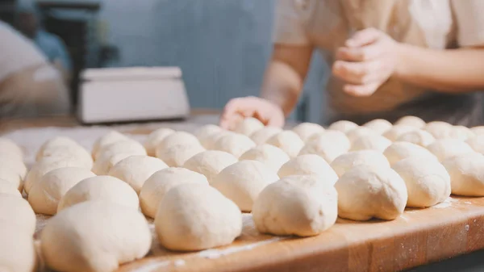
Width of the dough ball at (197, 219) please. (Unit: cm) Around 7.9 centimeters
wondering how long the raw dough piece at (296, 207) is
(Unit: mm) Around 81 millimeters
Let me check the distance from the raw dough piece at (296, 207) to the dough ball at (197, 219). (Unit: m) Around 0.095 meters
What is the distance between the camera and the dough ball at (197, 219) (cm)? Around 65.3 centimeters
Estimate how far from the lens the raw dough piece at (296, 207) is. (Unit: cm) Around 67.4 centimeters
